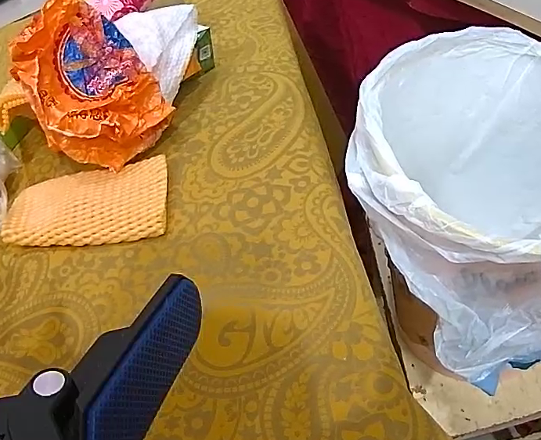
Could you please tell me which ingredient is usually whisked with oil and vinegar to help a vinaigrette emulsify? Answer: Mustard
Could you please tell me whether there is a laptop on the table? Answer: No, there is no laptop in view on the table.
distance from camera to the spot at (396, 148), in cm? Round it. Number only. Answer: 41
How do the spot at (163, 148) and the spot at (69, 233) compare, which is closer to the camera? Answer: spot at (69, 233)
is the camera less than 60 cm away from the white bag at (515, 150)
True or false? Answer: true
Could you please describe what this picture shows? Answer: A dark gripper reaches over a table with a patterned mustard-coloured cloth, where a crumpled orange wrapper and a piece of peach-coloured netting lie, with a bin lined with a white plastic bag to the right.
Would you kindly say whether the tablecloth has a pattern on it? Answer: Yes, it does.
